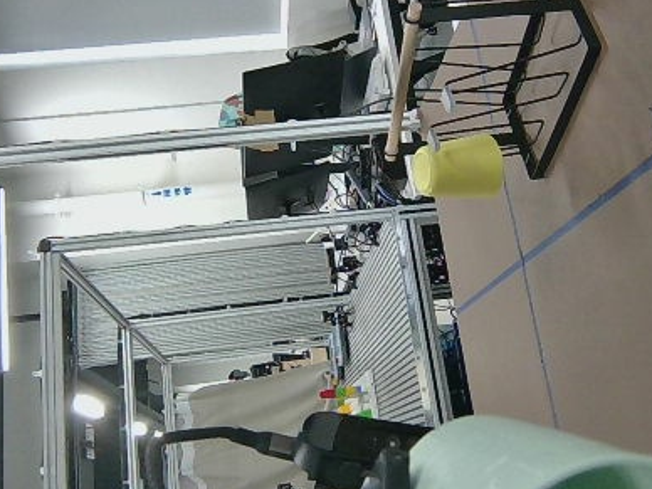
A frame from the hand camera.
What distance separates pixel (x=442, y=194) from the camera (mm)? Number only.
869

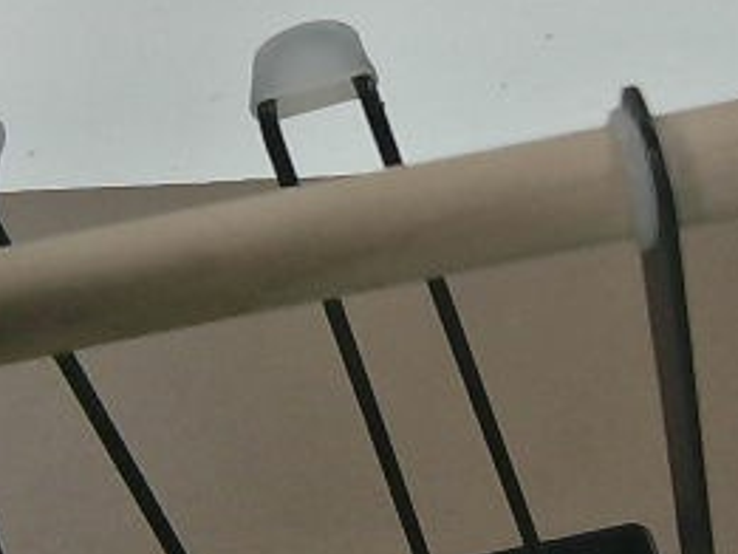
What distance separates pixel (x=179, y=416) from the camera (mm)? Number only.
383

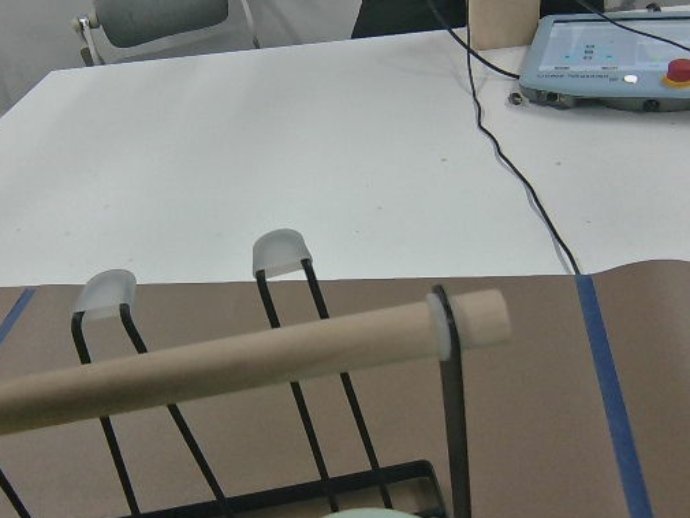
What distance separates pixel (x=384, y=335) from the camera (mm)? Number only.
159

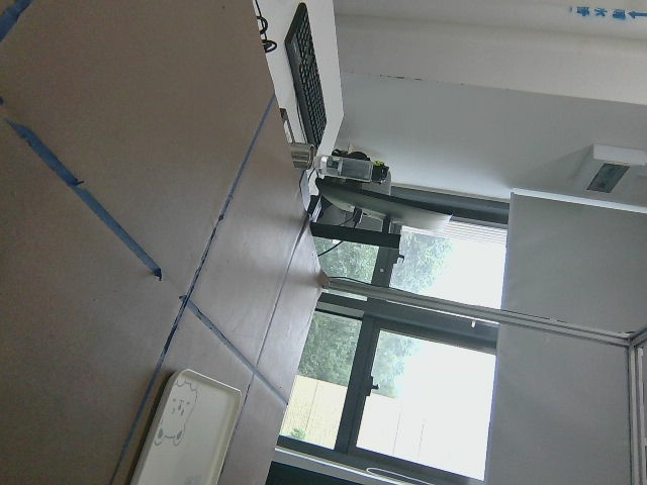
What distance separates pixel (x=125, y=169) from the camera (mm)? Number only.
474

